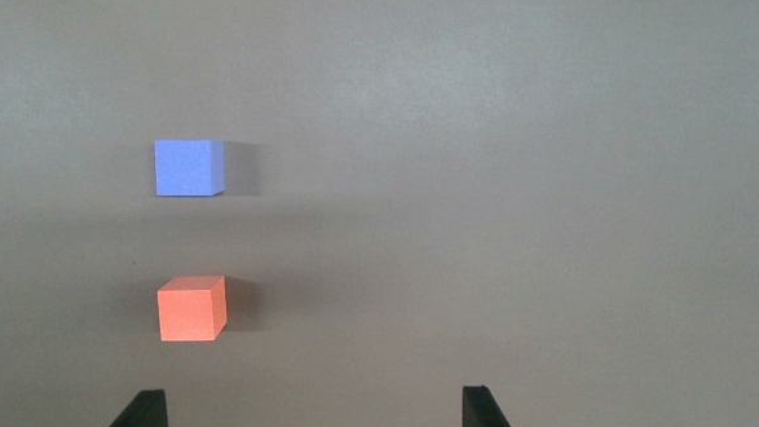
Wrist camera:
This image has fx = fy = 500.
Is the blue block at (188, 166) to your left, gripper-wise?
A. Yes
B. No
A.

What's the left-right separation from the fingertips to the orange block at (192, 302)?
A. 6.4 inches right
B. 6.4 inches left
B.

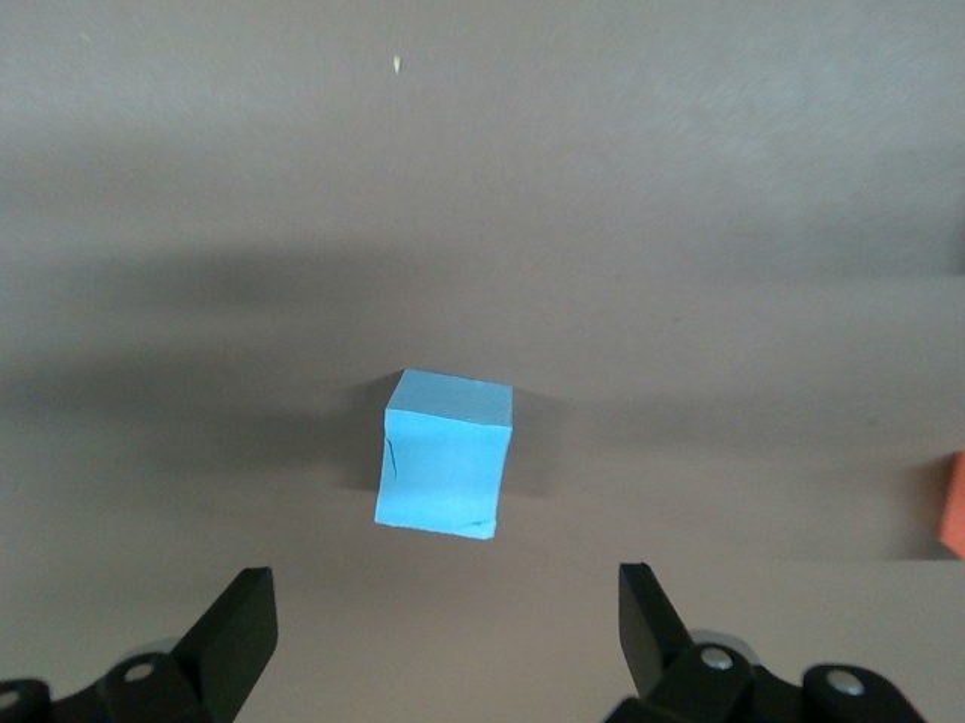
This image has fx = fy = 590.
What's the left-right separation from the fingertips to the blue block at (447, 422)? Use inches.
0.2 inches left

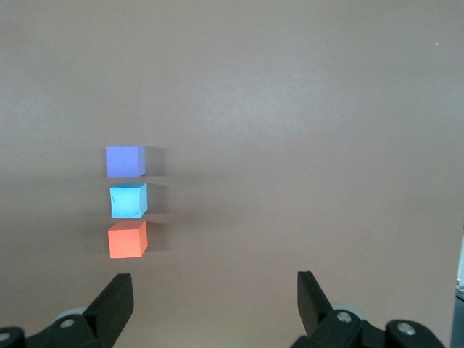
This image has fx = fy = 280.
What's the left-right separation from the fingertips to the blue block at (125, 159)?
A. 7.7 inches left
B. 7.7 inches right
A.

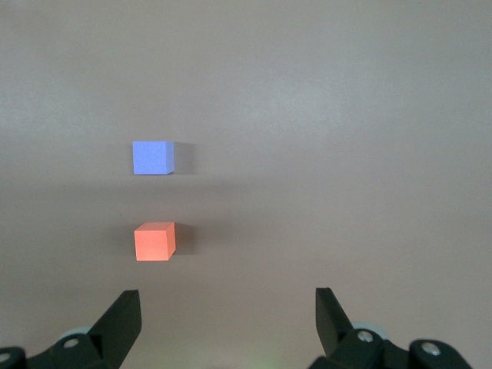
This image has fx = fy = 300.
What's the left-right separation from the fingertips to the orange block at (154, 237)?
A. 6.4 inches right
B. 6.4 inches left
B.

